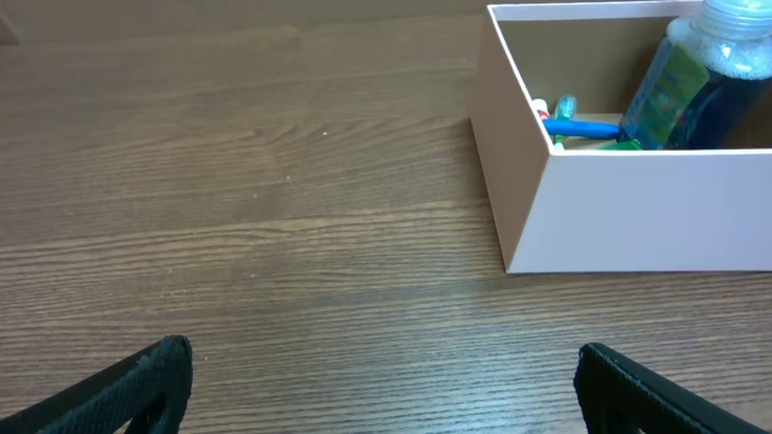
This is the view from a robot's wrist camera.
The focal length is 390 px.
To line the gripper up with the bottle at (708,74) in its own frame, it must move 2 in up.
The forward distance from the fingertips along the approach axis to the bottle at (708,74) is 8 in.
